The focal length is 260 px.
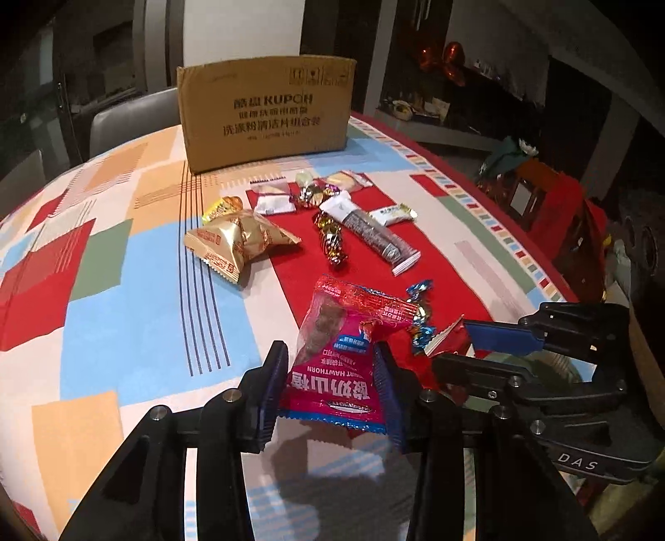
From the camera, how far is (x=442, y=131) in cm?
207.3

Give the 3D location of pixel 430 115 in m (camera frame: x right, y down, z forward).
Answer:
(0.976, -1.619, 1.943)

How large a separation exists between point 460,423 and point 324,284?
0.09 metres

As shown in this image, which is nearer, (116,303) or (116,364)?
(116,364)

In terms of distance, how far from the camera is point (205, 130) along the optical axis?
24.6 centimetres

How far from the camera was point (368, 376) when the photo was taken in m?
0.10

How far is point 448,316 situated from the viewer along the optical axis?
0.19 meters

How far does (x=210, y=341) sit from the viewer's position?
15.7 centimetres

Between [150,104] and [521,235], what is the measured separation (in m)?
0.86

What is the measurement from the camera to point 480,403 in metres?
0.14

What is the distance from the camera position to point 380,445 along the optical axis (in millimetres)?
127

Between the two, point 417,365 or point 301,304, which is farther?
point 301,304

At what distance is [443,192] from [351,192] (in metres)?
0.14

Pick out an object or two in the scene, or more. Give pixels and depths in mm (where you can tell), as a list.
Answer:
- grey chair (133,120)
- pink hawthorn snack packet (333,375): 99 mm
- patterned tablecloth (124,291): 170 mm
- gold twist candy (333,241): 207 mm
- silver bar (378,237): 218 mm
- cardboard box (266,112): 265 mm

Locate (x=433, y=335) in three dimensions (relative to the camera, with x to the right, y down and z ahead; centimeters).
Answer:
(7.2, 3.6, 16.5)

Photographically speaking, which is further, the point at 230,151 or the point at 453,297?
the point at 230,151

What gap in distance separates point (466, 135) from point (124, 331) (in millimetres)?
3163

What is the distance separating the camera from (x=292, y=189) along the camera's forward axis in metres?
0.28
